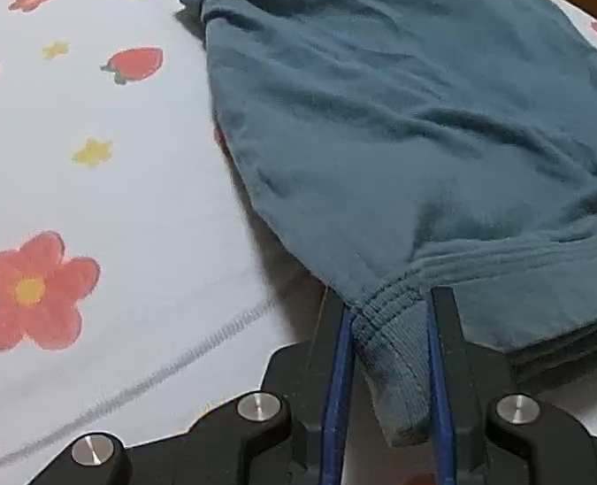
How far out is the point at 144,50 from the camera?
28.4cm

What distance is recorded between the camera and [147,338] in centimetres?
17.8

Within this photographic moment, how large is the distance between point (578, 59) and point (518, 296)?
0.594ft

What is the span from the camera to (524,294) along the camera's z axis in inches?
5.20

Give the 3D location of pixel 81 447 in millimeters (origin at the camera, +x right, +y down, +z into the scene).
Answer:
(-33, 31, 73)

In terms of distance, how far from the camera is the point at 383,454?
0.154 metres

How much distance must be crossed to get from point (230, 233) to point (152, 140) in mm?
66

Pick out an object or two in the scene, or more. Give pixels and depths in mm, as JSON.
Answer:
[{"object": "flower-printed white bedsheet", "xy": [50, 197], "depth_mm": 216}]

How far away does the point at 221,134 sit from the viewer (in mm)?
240

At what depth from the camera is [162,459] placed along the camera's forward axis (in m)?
0.077

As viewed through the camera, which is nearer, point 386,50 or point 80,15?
point 386,50

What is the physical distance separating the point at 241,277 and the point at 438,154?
0.087 m

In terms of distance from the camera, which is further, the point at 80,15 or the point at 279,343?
the point at 80,15

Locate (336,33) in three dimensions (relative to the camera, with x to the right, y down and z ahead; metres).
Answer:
(0.018, -0.108, 0.270)

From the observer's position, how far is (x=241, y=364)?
0.172m

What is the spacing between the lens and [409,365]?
0.113 meters

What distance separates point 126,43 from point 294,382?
26.1 centimetres

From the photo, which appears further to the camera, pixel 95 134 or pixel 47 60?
pixel 47 60
